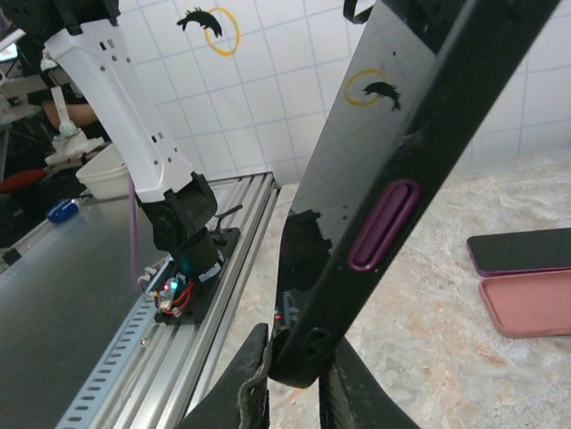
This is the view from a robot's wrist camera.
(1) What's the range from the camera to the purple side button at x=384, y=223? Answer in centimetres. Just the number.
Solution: 5.8
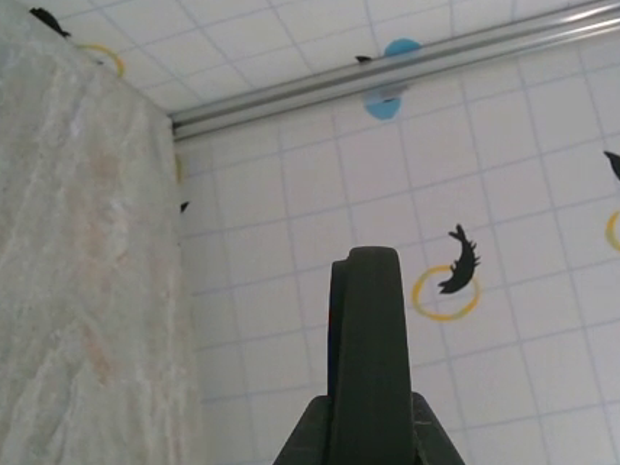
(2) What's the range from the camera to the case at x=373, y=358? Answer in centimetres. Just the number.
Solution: 8.7
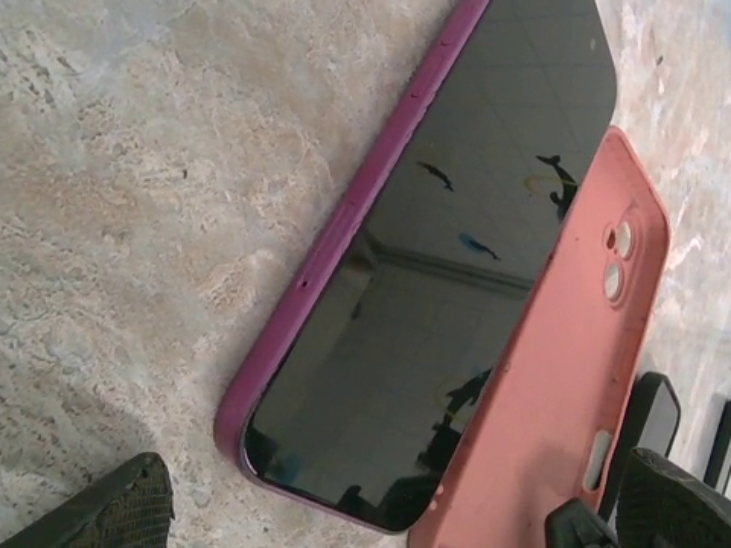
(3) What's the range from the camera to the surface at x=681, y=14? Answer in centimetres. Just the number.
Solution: 24.7
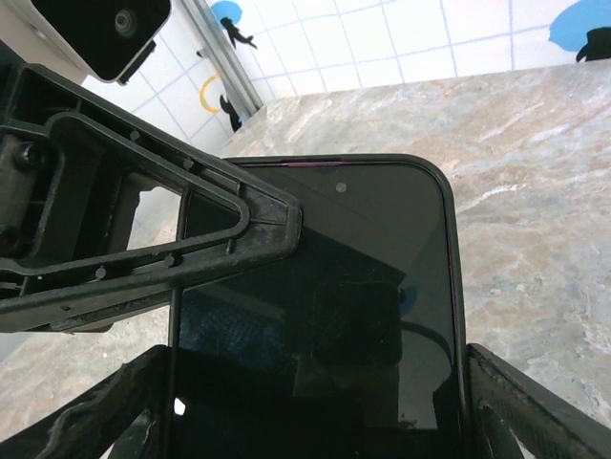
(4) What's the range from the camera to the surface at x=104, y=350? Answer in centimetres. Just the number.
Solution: 40.0
